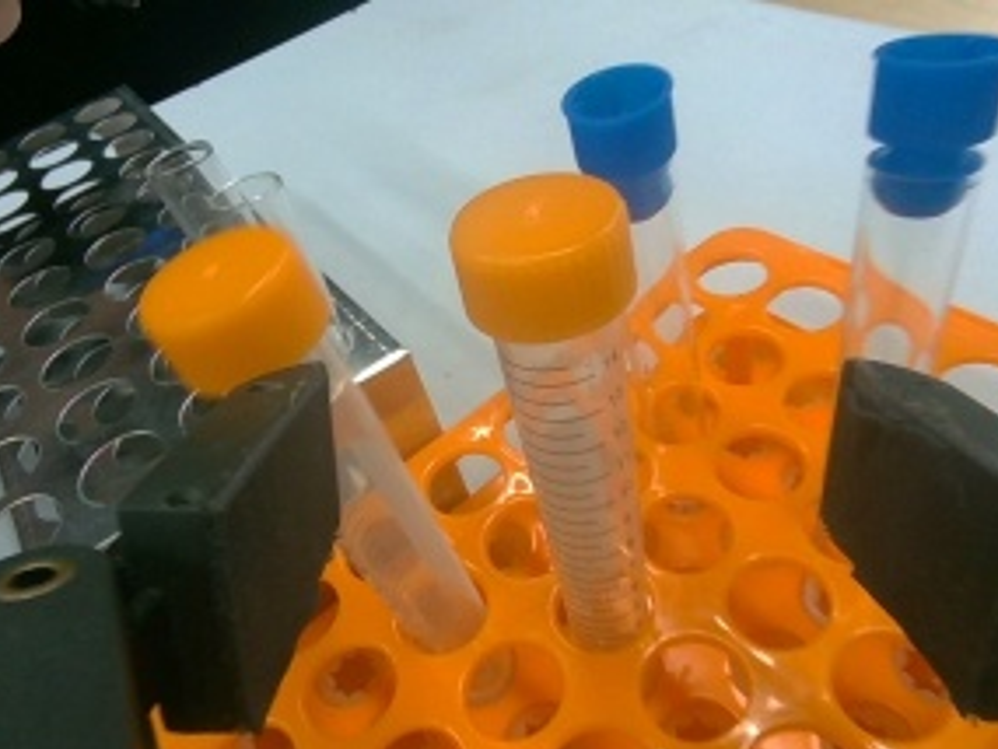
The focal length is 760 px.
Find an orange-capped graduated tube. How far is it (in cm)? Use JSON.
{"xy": [232, 309], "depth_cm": 8.6}
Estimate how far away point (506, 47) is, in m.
0.444
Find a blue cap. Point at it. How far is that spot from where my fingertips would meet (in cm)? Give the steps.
Where the fingertips would meet: pixel (587, 464), depth ~ 11.2 cm
Blue cap: pixel (618, 99), depth ~ 11.2 cm
Ahead = object depth - fingertip depth = 11.2 - 11.2 = 0.0 cm
Right of the fingertips ~ 0.4 cm
Down from the fingertips ~ -5.4 cm
Straight-line distance = sqrt(ahead**2 + right**2 + down**2) = sqrt(0.0**2 + 0.4**2 + (-5.4)**2) = 5.4 cm
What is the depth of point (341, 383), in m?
0.092
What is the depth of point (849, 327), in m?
0.123
